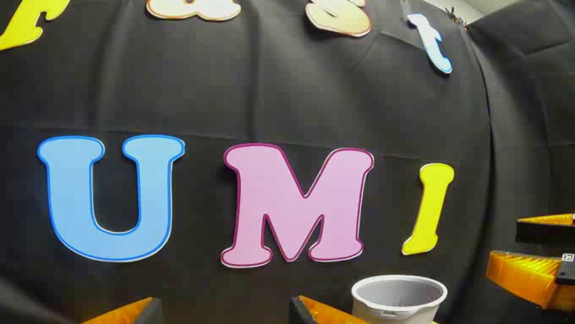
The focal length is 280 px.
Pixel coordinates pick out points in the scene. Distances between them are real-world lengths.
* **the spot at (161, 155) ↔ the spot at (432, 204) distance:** 27.4 inches.
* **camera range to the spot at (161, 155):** 18.0 inches.
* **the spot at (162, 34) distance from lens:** 18.6 inches.
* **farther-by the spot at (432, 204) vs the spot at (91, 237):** 10.9 inches.
